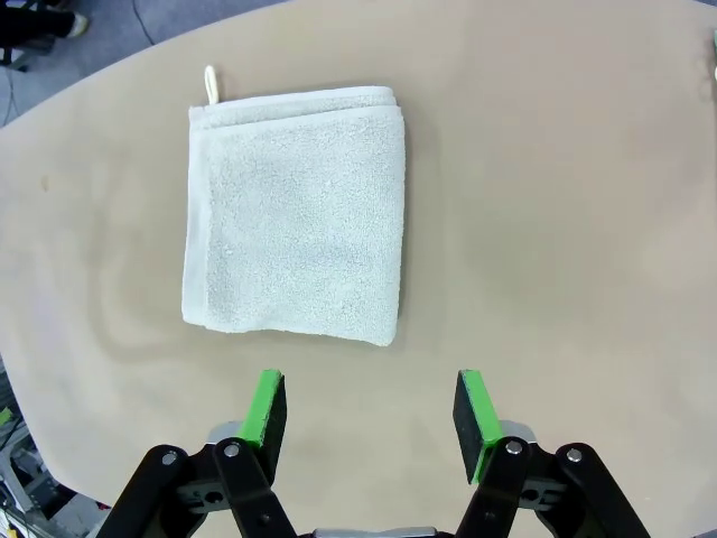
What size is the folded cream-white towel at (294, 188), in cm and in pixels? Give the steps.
Real size ≈ 19.3 cm
Edges: (284, 330), (302, 92)
Size in pixels = √((302 - 284)² + (330 - 92)²) = 239 px
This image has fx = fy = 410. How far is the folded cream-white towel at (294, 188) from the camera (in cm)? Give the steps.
Depth = focal length · real size / size in pixels = 410 · 19.3 / 239 = 33.1 cm
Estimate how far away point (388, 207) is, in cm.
29.9
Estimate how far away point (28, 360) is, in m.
0.47
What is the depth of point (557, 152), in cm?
26.5
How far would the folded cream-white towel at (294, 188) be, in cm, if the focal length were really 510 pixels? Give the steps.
Depth = focal length · real size / size in pixels = 510 · 19.3 / 239 = 41.2 cm
